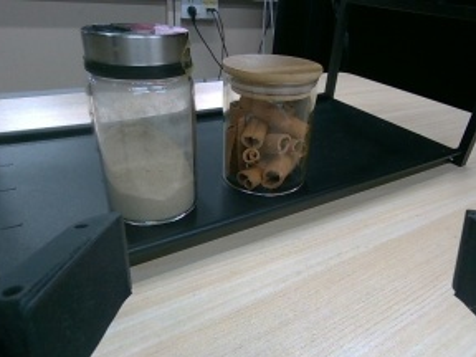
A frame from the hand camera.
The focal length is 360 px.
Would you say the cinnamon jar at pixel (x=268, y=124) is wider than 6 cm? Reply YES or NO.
YES

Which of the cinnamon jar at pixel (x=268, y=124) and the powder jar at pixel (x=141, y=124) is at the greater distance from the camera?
The cinnamon jar

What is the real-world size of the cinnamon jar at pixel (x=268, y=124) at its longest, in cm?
12.4 cm

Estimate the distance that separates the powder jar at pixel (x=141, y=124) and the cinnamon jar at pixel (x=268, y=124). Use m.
0.107 m

